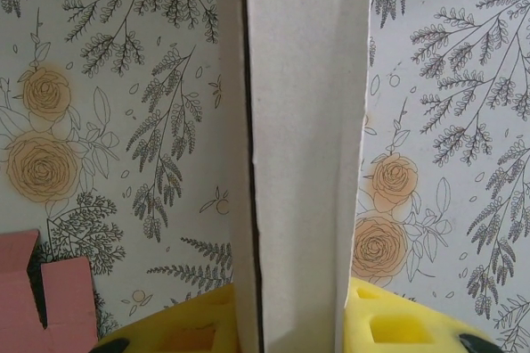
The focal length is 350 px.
Is a small leftward camera yaw a good way to centre the paper box seen at (38,322)? -> yes
Does the part of the paper box seen at (38,322) lie within pixel columns width / 2 to width? -> no
